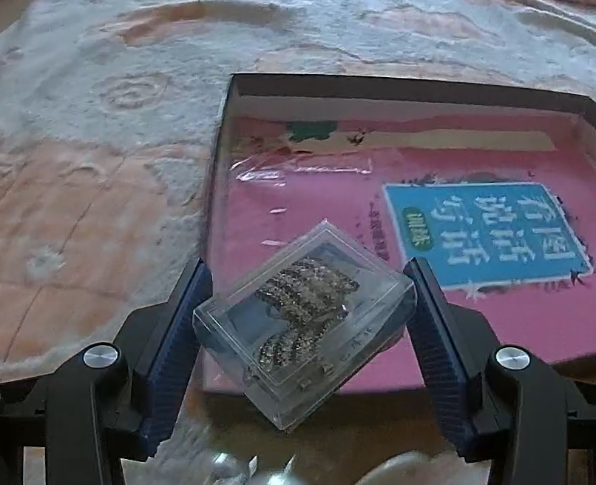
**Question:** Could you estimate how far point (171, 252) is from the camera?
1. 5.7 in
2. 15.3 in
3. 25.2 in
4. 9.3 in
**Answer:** 4

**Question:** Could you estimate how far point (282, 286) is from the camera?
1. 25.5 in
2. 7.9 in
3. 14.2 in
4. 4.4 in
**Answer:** 4

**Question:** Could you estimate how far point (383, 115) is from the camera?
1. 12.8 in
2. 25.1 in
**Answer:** 1

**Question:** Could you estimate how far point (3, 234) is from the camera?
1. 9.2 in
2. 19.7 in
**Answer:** 1

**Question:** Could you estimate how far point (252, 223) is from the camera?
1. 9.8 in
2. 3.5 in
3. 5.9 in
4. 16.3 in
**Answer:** 1

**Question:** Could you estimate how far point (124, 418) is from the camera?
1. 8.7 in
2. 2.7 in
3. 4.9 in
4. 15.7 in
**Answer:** 2

